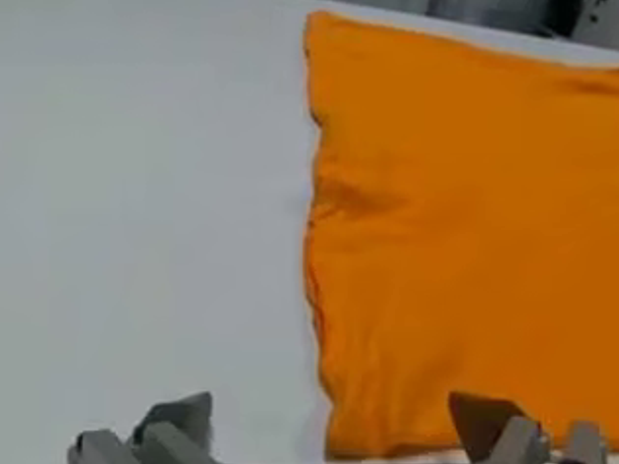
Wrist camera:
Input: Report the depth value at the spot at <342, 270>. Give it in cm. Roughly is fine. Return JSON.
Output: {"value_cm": 30}
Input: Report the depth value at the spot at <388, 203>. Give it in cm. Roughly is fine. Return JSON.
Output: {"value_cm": 36}
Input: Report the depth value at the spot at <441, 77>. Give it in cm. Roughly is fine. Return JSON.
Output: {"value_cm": 52}
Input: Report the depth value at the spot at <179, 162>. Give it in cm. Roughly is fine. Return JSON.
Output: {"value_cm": 36}
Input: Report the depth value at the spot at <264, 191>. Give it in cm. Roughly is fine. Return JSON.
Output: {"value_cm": 35}
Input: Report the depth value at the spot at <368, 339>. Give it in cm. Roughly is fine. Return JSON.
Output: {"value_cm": 27}
